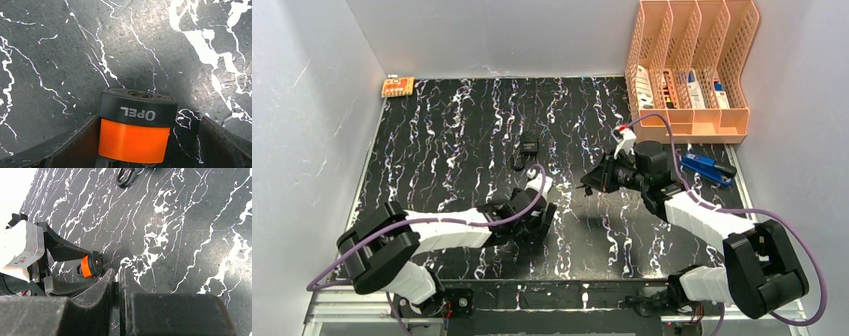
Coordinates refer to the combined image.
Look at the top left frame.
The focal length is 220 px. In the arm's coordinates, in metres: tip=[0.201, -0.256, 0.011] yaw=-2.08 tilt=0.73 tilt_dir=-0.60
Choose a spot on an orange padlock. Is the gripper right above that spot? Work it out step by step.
Orange padlock: pixel (135, 139)
Spot straight below the gripper: (149, 120)
Offset right in the picture ≈ -0.009 m
Offset up in the picture ≈ -0.004 m
Picture right, in the arm's axes = (cos(yaw), sin(yaw)) = (cos(-2.08), sin(-2.08)) = (-0.487, -0.873)
Picture up, in the arm's axes = (-sin(yaw), cos(yaw)) = (0.873, -0.487)
Move = offset right × picture right + offset up × picture up = -0.009 × (-0.487, -0.873) + (-0.004) × (0.873, -0.487) = (0.001, 0.010) m
Target = tip + move = (0.201, -0.256) + (0.001, 0.010) = (0.202, -0.246) m
Distance to move = √(0.001² + 0.010²) = 0.010 m
Lined up (within 0.02 m)? 0.010 < 0.02, so yes
